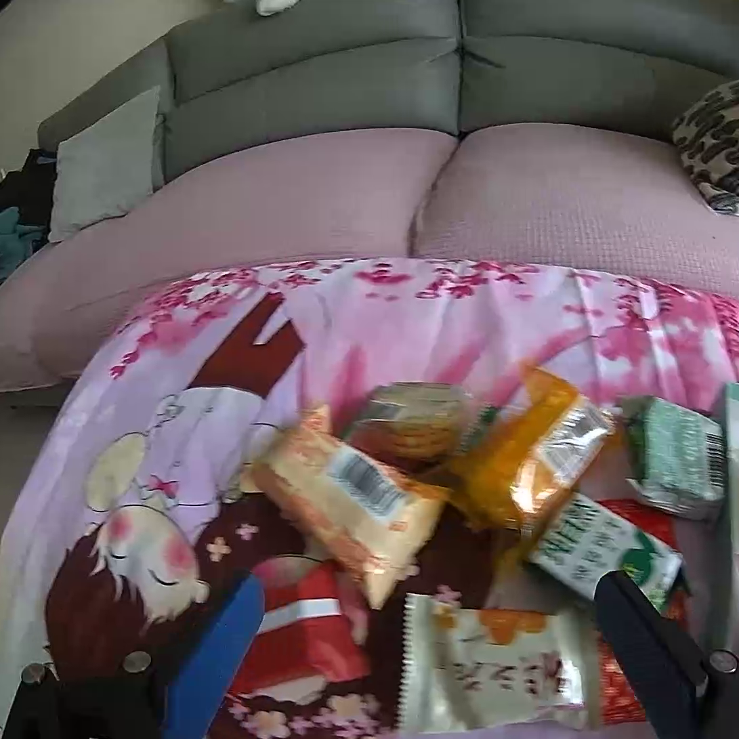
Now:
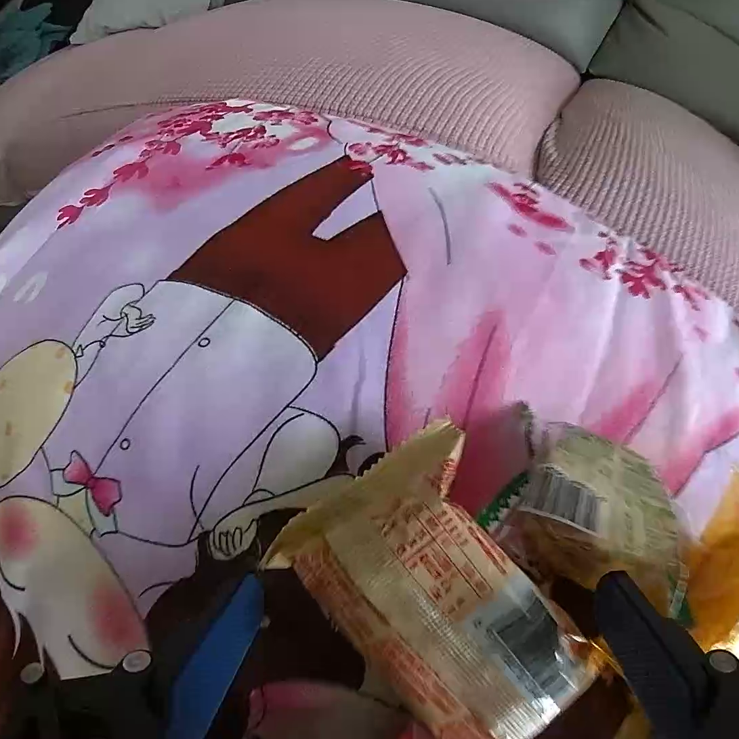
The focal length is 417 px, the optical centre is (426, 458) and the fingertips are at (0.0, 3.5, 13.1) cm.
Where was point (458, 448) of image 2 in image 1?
[324, 410]
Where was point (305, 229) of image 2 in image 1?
[250, 343]
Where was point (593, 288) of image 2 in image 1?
[426, 307]
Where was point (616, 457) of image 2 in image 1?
[424, 389]
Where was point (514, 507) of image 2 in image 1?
[356, 425]
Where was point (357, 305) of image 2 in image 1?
[279, 369]
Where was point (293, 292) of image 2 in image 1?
[247, 375]
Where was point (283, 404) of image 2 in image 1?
[249, 424]
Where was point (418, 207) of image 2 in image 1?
[310, 308]
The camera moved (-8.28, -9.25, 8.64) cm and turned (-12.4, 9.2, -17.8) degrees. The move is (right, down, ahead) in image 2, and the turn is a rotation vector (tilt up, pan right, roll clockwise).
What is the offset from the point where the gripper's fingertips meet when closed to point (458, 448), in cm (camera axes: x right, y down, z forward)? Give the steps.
In image 1: (324, 410)
Lens distortion: small
With the camera's turn undone = (324, 410) rotated by (12.4, -9.2, 17.8) degrees = (279, 267)
Shift in y = 267 - 448 = -181 px
Pixels from centre = 267 - 458 = -191 px
Depth = (focal length * move down - pixels from centre * move ahead) / shift = (417 * (-9.25) - (-191) * 8.64) / (-181) = (-3857.25 - (-1650.24)) / (-181) = -2207.01 / (-181) = 12.2 cm
Right of the camera = (x - centre x) * depth / focal length = (458 - 426) * 12.2 / 417 = 0.9 cm
Down from the camera = (y - centre y) * depth / focal length = (448 - 458) * 12.2 / 417 = -0.3 cm
Offset = (right, down, depth) - fingertips = (0.9, -0.3, 12.2) - (0.0, 3.5, 13.1) = (0.9, -3.8, -0.9) cm
Would the fingertips close on that exact spot? no
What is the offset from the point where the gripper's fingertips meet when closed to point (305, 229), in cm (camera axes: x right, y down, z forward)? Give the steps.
In image 1: (250, 343)
Lens distortion: too large to triangulate
Depth by eye: about 15.1 cm
Right of the camera: about -5.1 cm
Down from the camera: about -9.6 cm
Offset = (right, down, depth) - fingertips = (-5.1, -9.6, 15.1) - (0.0, 3.5, 13.1) = (-5.1, -13.1, 2.0) cm
Would the fingertips close on that exact spot? no
